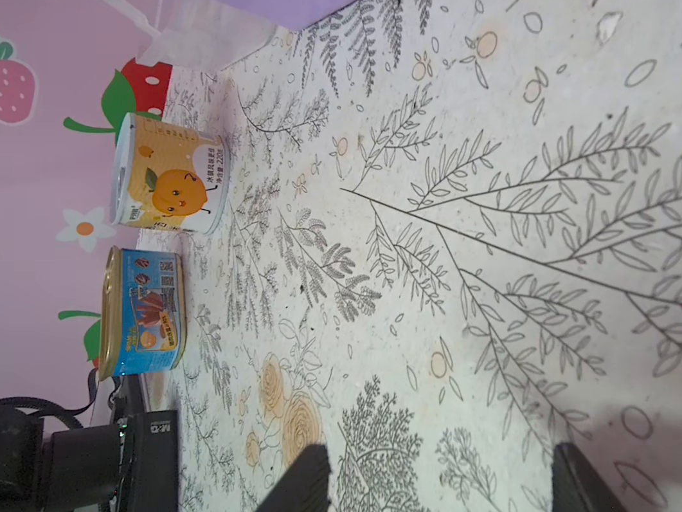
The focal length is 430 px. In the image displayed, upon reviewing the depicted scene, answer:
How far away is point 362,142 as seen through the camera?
0.190 meters

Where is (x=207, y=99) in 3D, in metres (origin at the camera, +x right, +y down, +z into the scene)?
(-0.115, -0.135, 0.423)

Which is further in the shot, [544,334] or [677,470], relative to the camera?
[544,334]

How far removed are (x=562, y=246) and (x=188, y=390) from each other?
34.1cm

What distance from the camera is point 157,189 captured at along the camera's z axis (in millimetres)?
325

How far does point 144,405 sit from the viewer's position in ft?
1.669

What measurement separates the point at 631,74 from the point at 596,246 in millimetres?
39

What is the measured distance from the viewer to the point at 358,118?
0.638 feet

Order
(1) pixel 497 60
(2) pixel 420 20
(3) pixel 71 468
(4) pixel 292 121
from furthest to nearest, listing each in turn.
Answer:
1. (3) pixel 71 468
2. (4) pixel 292 121
3. (2) pixel 420 20
4. (1) pixel 497 60

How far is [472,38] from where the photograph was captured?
135 millimetres

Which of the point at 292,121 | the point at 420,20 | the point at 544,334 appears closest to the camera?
the point at 544,334

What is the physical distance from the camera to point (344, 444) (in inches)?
7.20

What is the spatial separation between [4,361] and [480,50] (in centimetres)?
79.2

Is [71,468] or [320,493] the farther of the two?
[71,468]

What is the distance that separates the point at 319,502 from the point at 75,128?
0.665 metres

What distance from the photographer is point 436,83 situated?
5.89 inches

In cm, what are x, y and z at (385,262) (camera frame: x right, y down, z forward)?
(1.9, 0.2, 16.9)

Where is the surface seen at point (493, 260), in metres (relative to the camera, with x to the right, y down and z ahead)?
(0.045, 0.001, 0.121)

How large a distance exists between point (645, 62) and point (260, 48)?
0.271 metres

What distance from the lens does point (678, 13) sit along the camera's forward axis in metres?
0.079

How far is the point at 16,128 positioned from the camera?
615 millimetres

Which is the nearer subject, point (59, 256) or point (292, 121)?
point (292, 121)

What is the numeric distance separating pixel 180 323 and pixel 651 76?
15.11 inches
